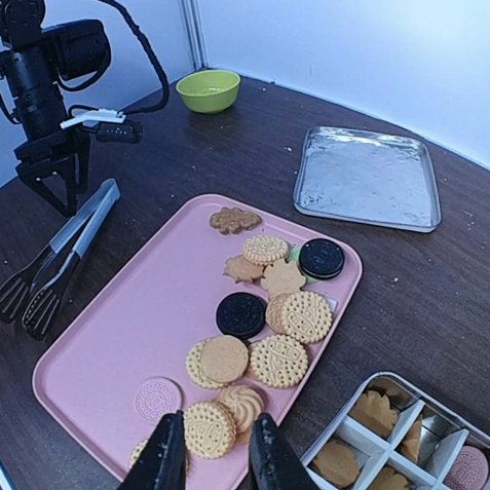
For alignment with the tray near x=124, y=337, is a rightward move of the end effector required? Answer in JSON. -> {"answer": false}
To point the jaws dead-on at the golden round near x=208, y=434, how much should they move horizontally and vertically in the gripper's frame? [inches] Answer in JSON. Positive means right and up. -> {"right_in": -0.2, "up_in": -5.5}
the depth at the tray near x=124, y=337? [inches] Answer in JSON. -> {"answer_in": 12.8}
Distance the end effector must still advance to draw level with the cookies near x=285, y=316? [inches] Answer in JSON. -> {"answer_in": 7.1}
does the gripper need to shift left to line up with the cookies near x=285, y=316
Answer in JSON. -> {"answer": false}
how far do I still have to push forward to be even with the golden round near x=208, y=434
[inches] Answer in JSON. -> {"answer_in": 3.7}
